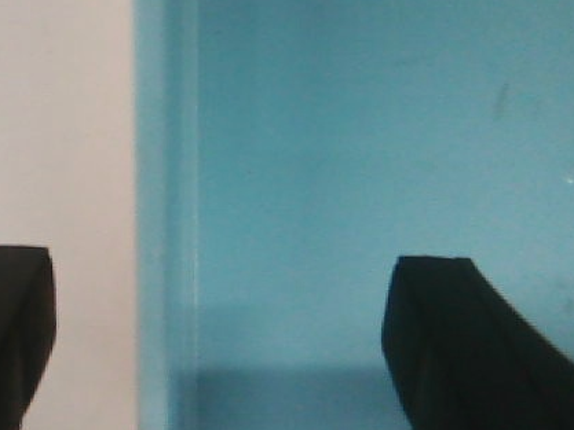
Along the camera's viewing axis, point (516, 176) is 0.222 meters out.
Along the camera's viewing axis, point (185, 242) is 0.214 meters out.
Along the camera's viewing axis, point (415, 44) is 0.207 meters out.
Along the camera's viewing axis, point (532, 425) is 0.080 meters out.
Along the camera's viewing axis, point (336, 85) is 0.206 meters out.
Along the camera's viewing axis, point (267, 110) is 0.206 meters out.
